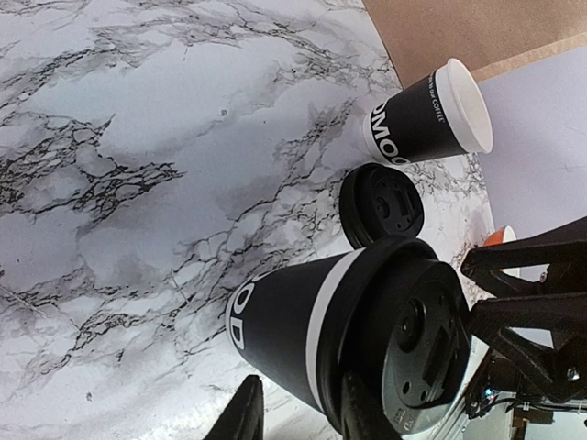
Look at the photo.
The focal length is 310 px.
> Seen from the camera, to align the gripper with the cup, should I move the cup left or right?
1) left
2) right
1)
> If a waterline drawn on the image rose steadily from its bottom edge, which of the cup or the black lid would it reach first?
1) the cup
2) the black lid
2)
